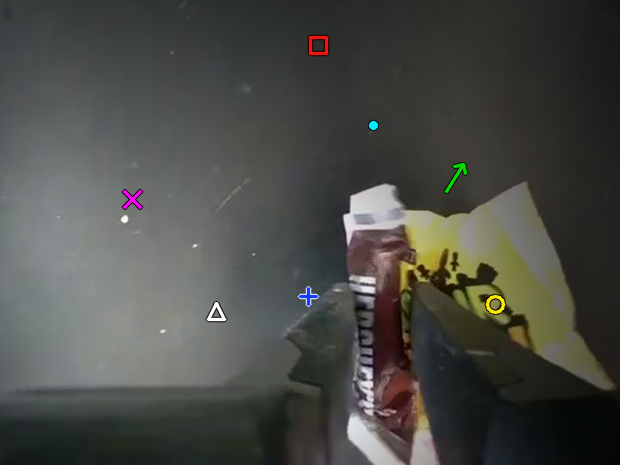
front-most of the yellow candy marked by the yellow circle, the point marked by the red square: the yellow candy marked by the yellow circle
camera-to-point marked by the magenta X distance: 13cm
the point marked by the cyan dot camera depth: 12cm
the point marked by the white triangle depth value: 14cm
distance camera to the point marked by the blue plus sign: 13cm
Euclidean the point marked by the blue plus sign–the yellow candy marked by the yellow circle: 6cm
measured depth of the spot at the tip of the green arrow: 12cm
